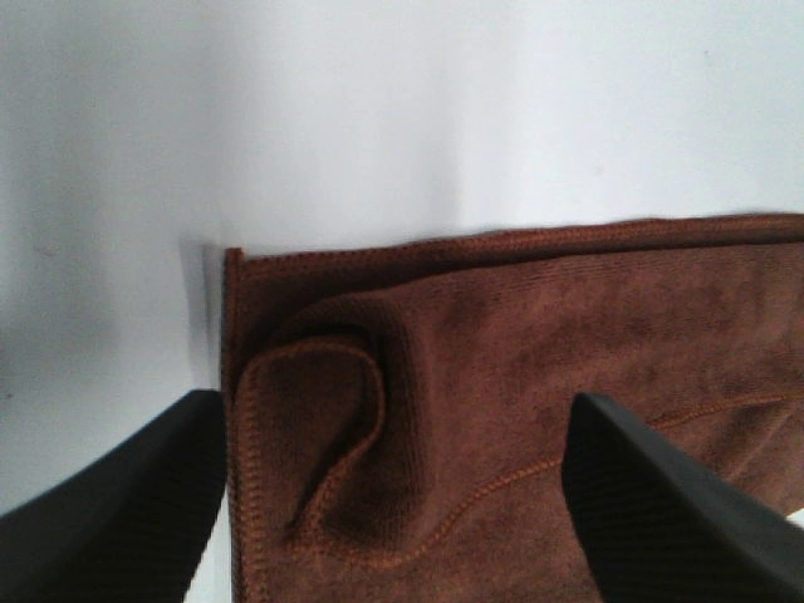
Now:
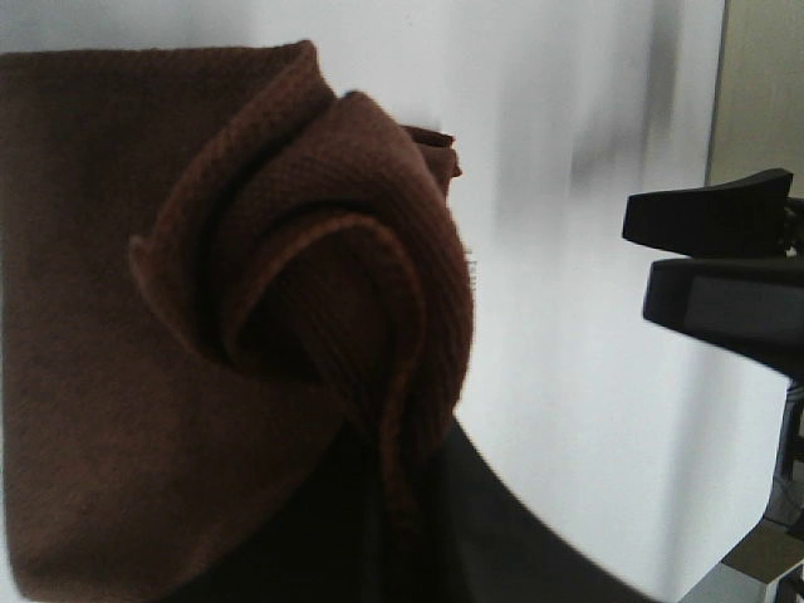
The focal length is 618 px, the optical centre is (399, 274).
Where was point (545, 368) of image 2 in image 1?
out of view
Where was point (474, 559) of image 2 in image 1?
on the gripper
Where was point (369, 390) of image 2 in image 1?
moved
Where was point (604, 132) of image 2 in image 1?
out of view
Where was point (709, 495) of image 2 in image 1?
out of view
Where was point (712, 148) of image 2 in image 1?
out of view
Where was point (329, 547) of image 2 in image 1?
on the gripper
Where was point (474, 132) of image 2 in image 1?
out of view
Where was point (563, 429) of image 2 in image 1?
out of view
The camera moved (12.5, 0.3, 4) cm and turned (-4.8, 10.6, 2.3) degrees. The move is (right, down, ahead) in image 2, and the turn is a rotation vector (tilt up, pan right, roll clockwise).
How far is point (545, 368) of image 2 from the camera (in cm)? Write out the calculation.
Same point in image 1: out of view, so can't triangulate
Depth by eye ~ 35.3 cm
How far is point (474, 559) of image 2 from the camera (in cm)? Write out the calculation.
Same point in image 1: it moves with the camera, so can't triangulate
Depth by eye ~ 6.7 cm
